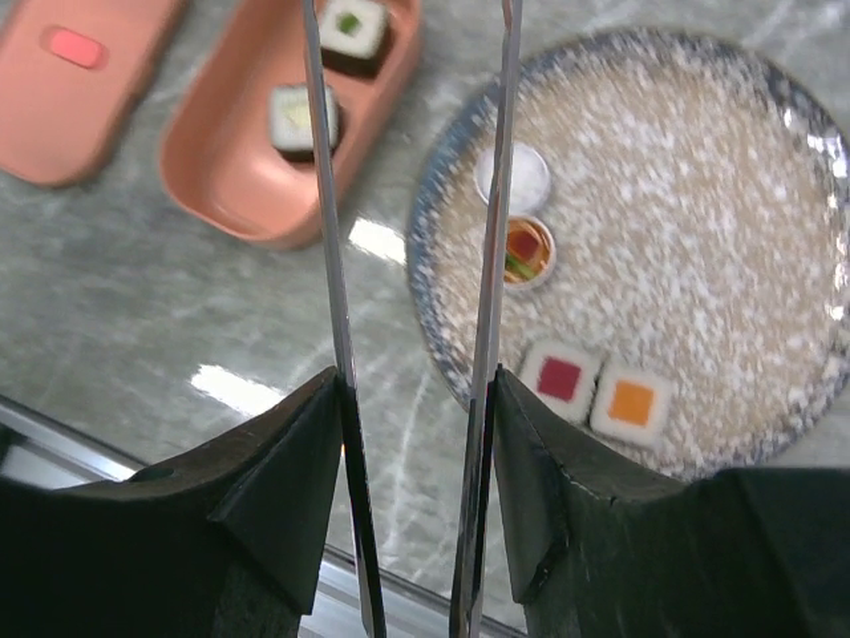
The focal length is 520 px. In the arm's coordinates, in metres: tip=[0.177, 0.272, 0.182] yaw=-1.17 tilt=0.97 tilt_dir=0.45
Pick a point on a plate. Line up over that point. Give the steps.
Plate: pixel (695, 212)
Going straight down, the gripper lands at: (448, 372)
Offset right in the picture ≈ 0.150 m
Offset up in the picture ≈ 0.097 m
Picture right, in the arm's axes = (cos(yaw), sin(yaw)) = (cos(-1.17), sin(-1.17)) = (0.390, -0.921)
Picture up, in the arm's axes = (-sin(yaw), cos(yaw)) = (0.921, 0.390)
Move = offset right · picture right + offset up · picture up = 0.150 · (0.390, -0.921) + 0.097 · (0.921, 0.390) = (0.148, -0.100) m
Goal = tip + move = (0.177, 0.272) + (0.148, -0.100) = (0.325, 0.172) m
Distance to move = √(0.148² + (-0.100)²) = 0.179 m
Lined up to begin with (within 0.02 m)? 0.179 ≥ 0.02, so no
